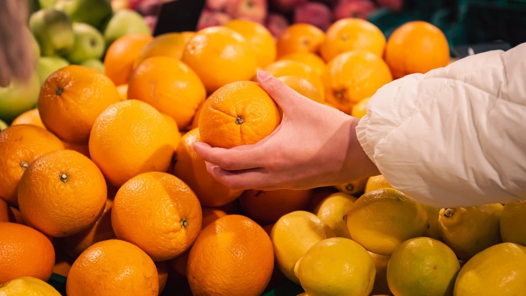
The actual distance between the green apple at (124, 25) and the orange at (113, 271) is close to 0.65 metres.
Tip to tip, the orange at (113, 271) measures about 0.07 metres.
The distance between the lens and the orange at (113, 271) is 0.55 metres.
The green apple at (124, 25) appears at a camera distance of 1.11 metres.
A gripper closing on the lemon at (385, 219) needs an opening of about 0.06 metres.
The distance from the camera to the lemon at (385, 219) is 0.58 metres.
